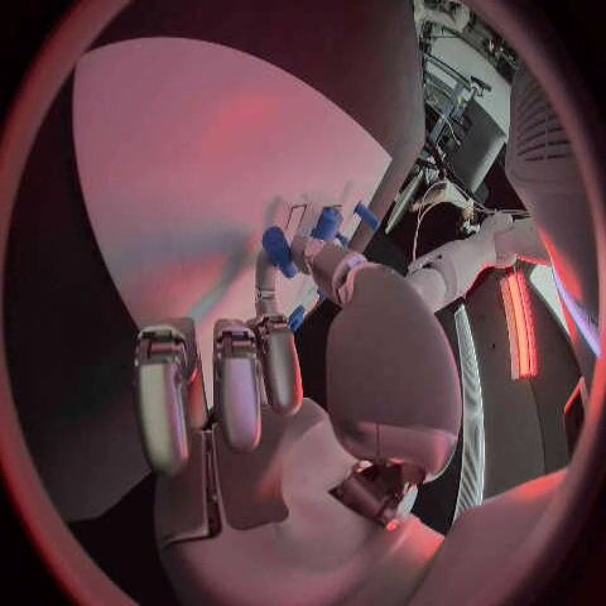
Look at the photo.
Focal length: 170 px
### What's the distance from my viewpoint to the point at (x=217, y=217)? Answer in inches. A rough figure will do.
about 3 inches

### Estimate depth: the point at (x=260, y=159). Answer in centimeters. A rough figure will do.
about 9 centimeters

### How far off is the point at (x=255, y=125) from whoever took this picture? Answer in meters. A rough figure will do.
about 0.07 meters

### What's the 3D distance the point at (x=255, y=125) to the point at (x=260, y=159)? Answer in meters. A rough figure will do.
about 0.02 meters

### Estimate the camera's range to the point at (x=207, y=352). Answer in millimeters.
about 167 millimeters

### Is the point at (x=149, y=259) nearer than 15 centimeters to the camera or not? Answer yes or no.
yes

